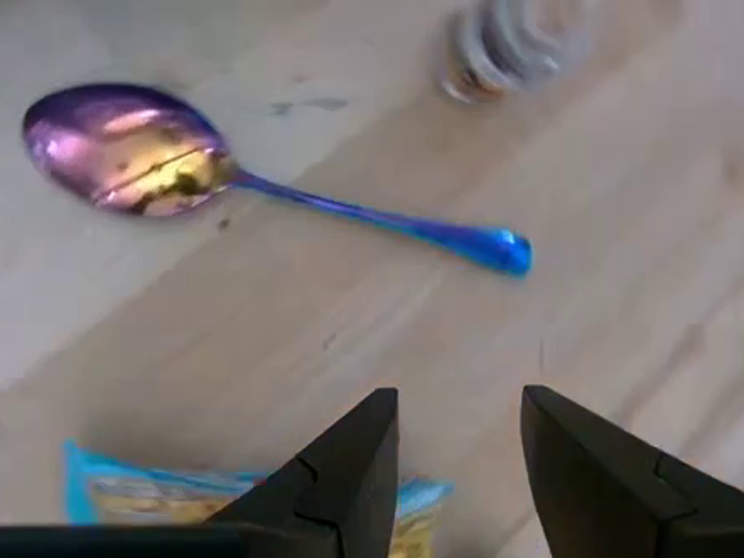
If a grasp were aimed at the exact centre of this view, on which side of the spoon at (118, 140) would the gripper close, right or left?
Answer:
Right.
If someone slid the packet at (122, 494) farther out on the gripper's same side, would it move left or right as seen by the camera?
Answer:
Left.
